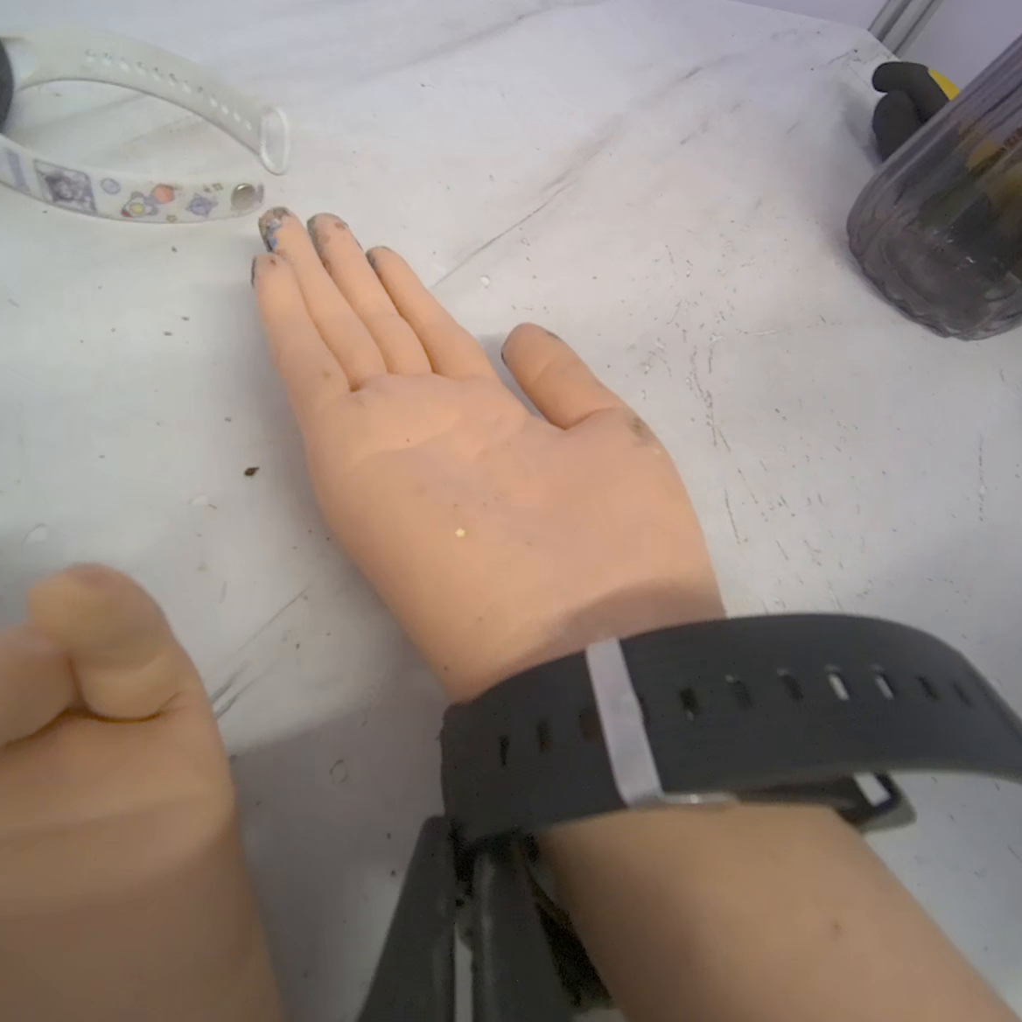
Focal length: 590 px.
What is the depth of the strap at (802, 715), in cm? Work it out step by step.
Actual span ≈ 8.9 cm
Opposite edges: (442, 745), (1000, 699)
Span in pixels = √((1000 − 442)² + (745 − 699)²) = 560 px
Distance = focal length × actual span / span in pixels = 590 × 8.9 / 560 = 9.4 cm
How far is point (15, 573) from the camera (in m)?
0.127
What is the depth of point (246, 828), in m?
0.117
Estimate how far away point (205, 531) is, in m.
0.143
